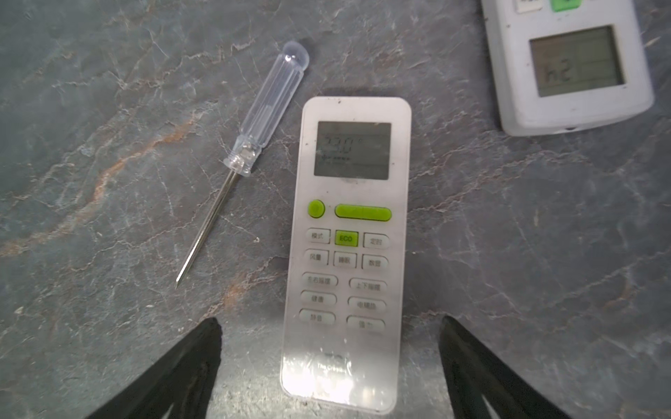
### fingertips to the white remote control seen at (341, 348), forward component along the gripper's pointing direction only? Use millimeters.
9 millimeters

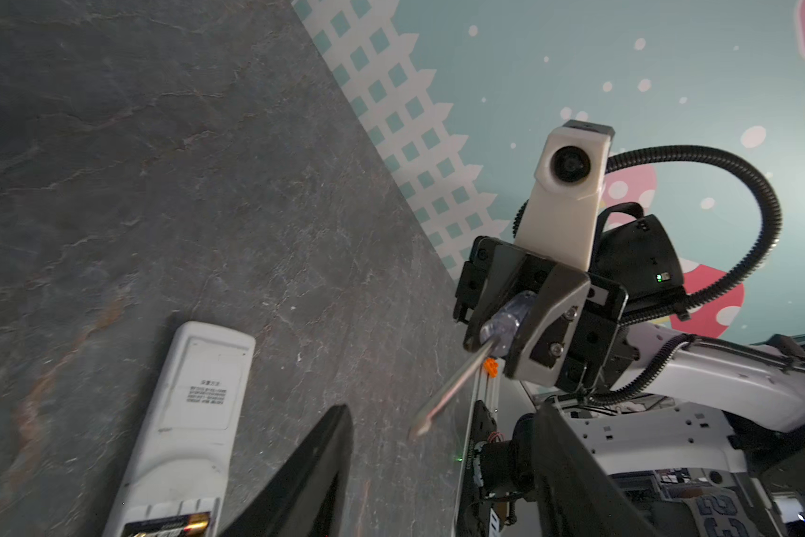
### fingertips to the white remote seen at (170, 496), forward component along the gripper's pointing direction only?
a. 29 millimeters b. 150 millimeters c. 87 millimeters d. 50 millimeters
d

